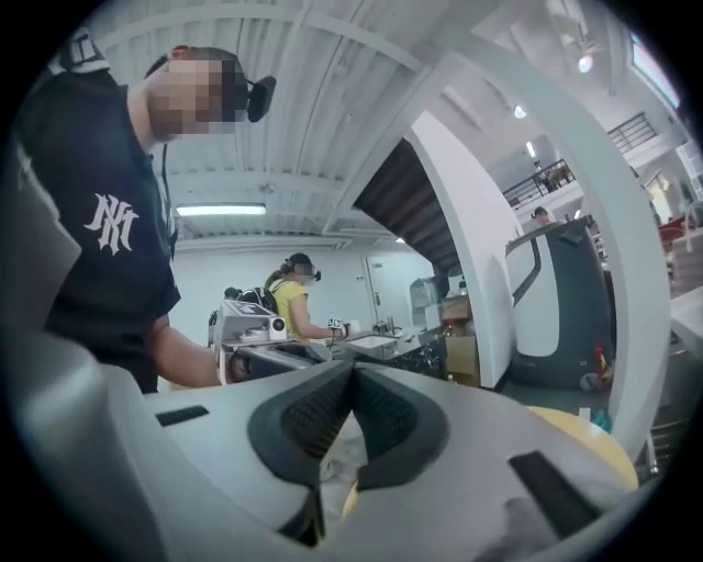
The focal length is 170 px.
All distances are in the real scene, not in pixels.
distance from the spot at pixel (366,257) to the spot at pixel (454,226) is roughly 2.90m
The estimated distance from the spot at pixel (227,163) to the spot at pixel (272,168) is 0.51m.
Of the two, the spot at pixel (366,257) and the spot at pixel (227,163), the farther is the spot at pixel (366,257).
